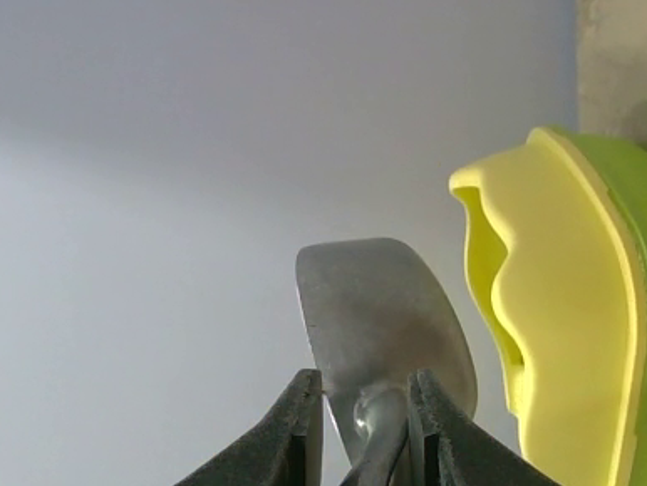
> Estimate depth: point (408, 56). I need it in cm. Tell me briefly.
Looking through the camera, point (408, 56) is about 75.2 cm away.
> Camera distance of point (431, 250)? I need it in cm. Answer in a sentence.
From the viewpoint of this photo, point (431, 250) is 78.9 cm away.
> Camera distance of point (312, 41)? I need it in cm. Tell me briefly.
The distance between the lens and point (312, 41) is 75.3 cm.
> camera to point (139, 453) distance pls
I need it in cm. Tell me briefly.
The range from the camera to point (139, 453) is 85.0 cm.
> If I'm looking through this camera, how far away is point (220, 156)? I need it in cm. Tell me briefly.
Point (220, 156) is at a depth of 77.9 cm.
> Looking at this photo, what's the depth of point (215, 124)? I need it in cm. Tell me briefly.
The camera's distance to point (215, 124) comes out to 77.3 cm.
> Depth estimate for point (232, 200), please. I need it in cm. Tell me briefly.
The camera's distance to point (232, 200) comes out to 78.7 cm.
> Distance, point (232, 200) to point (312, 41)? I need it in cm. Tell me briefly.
distance from point (232, 200) to point (312, 41) is roughly 20.0 cm
